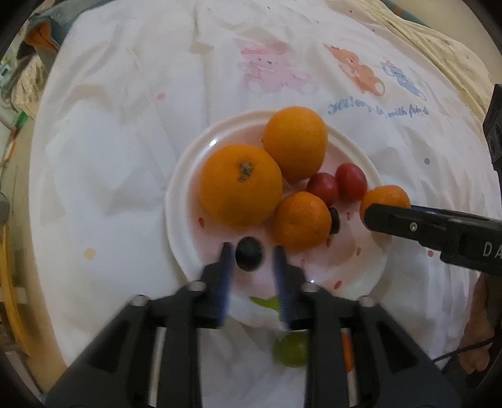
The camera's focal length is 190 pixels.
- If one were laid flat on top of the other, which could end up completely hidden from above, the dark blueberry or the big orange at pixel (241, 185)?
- The dark blueberry.
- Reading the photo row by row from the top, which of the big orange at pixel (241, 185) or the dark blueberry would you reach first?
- The big orange.
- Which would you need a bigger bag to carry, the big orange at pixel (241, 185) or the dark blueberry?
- The big orange.
